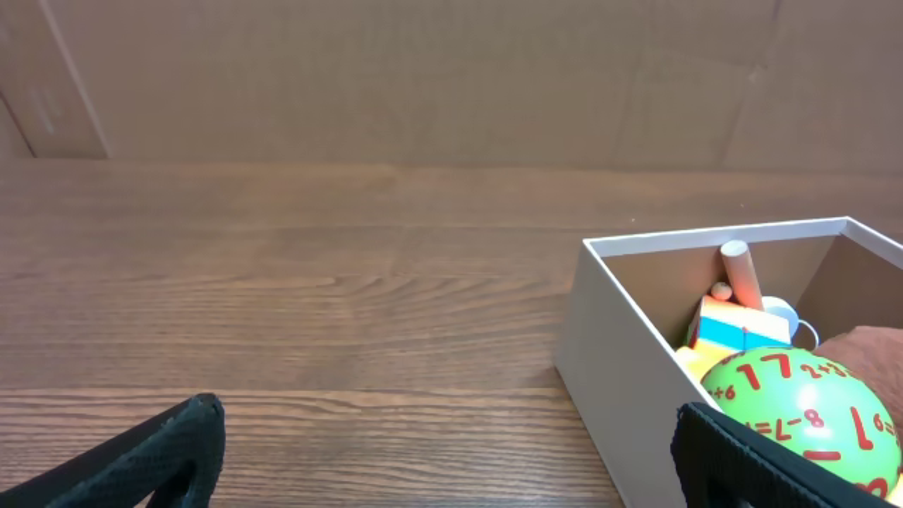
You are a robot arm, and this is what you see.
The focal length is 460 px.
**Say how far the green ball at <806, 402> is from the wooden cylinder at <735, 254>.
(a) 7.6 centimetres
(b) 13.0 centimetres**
b

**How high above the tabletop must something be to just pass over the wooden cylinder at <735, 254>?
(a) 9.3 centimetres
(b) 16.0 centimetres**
a

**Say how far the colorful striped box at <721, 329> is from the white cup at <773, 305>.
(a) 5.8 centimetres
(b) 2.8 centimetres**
a

